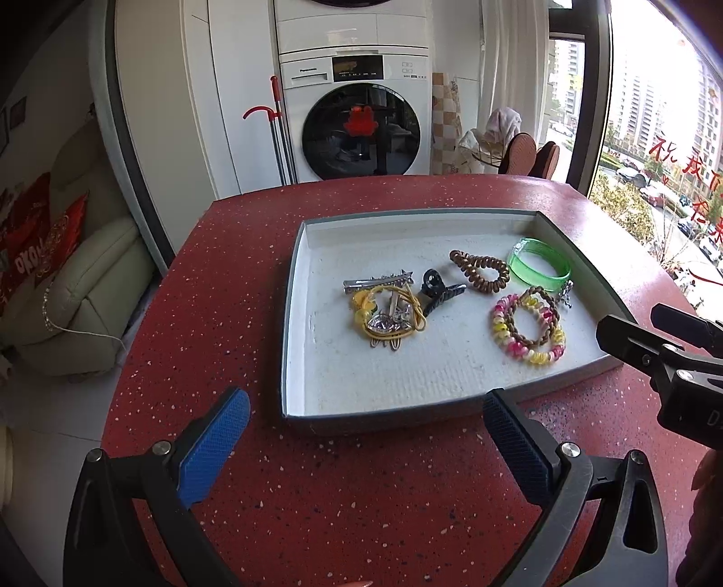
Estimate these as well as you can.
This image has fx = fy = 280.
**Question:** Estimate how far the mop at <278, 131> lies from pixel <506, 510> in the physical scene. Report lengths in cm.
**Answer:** Around 102.2cm, point to point.

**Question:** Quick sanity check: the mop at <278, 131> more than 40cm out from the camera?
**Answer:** yes

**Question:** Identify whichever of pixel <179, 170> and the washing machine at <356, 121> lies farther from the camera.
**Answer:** Farther: the washing machine at <356, 121>

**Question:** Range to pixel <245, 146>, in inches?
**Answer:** Approximately 37.1in.

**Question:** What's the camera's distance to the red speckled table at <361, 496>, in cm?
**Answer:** 13.4cm or so.

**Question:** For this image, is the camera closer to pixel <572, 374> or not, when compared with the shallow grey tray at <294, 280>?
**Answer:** yes

